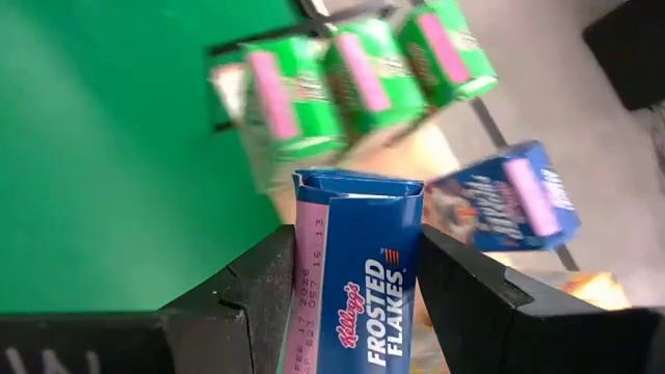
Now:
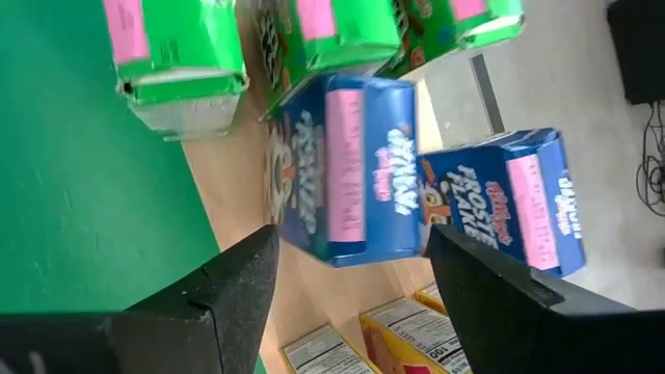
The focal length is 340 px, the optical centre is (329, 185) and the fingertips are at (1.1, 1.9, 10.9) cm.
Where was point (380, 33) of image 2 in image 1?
[413, 101]
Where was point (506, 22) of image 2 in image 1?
[484, 80]
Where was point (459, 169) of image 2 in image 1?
[475, 178]
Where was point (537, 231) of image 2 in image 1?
[540, 208]
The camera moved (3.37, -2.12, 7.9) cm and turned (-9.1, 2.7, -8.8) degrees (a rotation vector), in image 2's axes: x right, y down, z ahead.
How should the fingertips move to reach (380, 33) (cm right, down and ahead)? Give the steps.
In image 1: (413, 101)
Lens distortion: small
Corrected for the turn = (413, 101) rotated by (9.1, -2.7, 8.8) degrees = (417, 56)
Disparity in x = 417 − 380 = 37 px
Pixels from centre = 417 − 329 = 88 px
Depth = (focal length × move right − pixels from centre × move ahead) / disparity = (340 × 3.37 − 88 × 7.9) / 37 = (1145.8 − 695.2) / 37 = 450.6 / 37 = 12.2 cm
Right of the camera = (x − centre x) × depth / focal length = (380 − 329) × 12.2 / 340 = 1.8 cm
Down from the camera = (y − centre y) × depth / focal length = (33 − 185) × 12.2 / 340 = -5.5 cm
Offset = (right, down, depth) − fingertips = (1.8, -5.5, 12.2) − (1.1, 1.9, 10.9) = (0.7, -7.4, 1.3) cm
If I closed now, would that point be between the fingertips? no
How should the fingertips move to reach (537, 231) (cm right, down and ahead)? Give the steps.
In image 1: (540, 208)
Lens distortion: small
Corrected for the turn = (540, 208) rotated by (9.1, -2.7, 8.8) degrees = (516, 184)
Disparity in y = 184 − 231 = -47 px
Pixels from centre = 184 − 185 = -1 px
Depth = (focal length × move down − pixels from centre × move ahead) / disparity = (340 × (-2.12) − (-1) × 7.9) / (-47) = (-720.8 − (-7.9)) / (-47) = -712.9 / (-47) = 15.2 cm
Right of the camera = (x − centre x) × depth / focal length = (537 − 329) × 15.2 / 340 = 9.3 cm
Down from the camera = (y − centre y) × depth / focal length = (231 − 185) × 15.2 / 340 = 2.1 cm
Offset = (right, down, depth) − fingertips = (9.3, 2.1, 15.2) − (1.1, 1.9, 10.9) = (8.2, 0.2, 4.3) cm
If I closed now, would that point be between the fingertips? no
